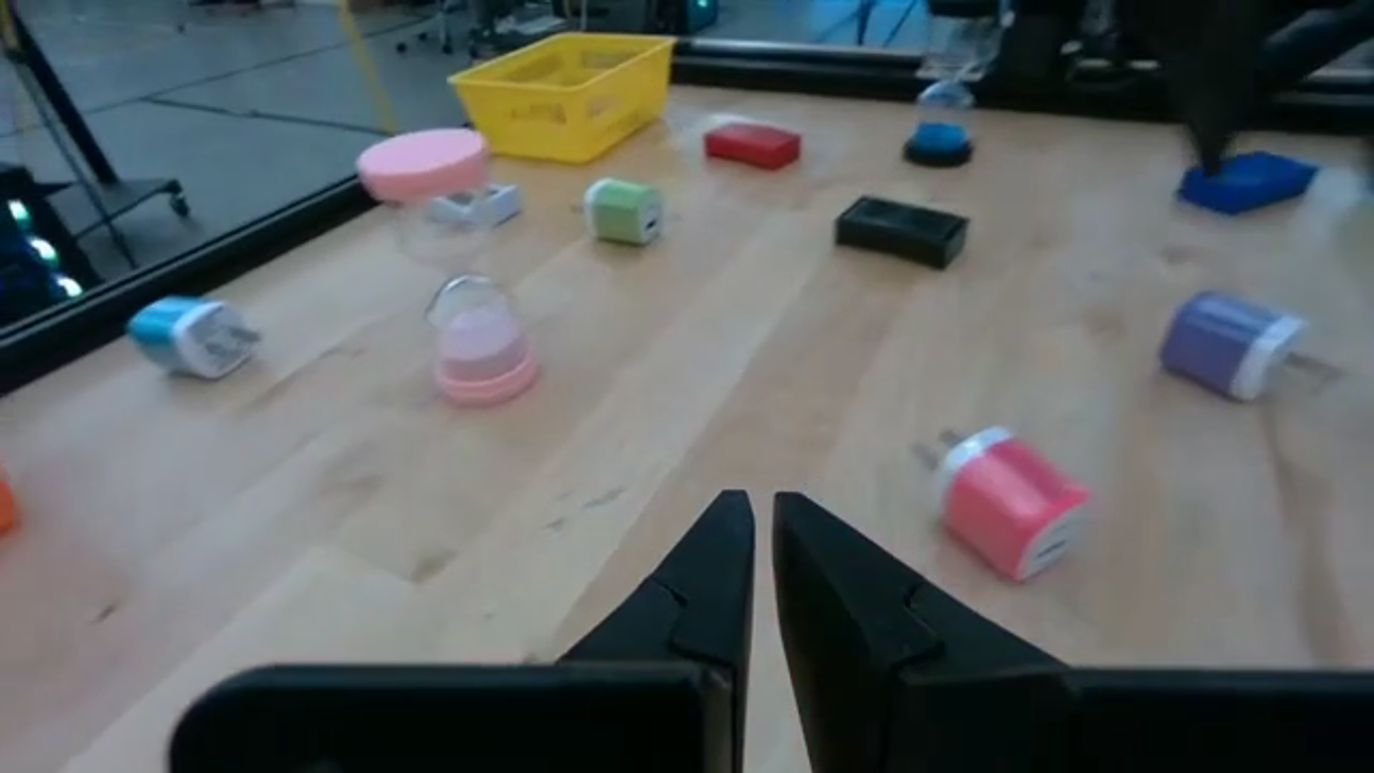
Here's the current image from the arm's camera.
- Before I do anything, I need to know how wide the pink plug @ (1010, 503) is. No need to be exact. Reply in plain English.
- 4 cm wide.
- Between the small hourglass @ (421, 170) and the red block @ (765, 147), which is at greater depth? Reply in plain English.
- Farther: the red block
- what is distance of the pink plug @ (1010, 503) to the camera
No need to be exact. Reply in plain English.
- Roughly 19 cm.
